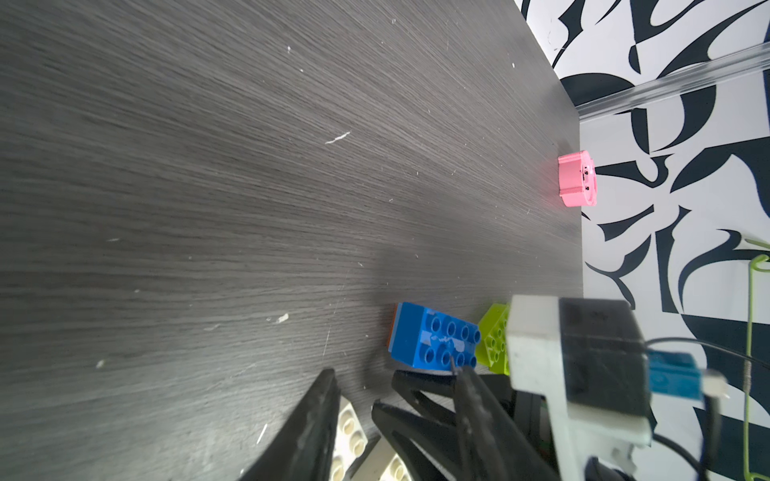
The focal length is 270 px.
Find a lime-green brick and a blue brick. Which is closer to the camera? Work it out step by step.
Lime-green brick: pixel (496, 339), depth: about 28.8 cm
Blue brick: pixel (436, 341), depth: about 17.4 cm
Comparison: 17.4 < 28.8
Closer: blue brick
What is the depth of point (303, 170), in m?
0.170
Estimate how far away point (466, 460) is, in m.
0.082
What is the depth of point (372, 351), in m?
0.199
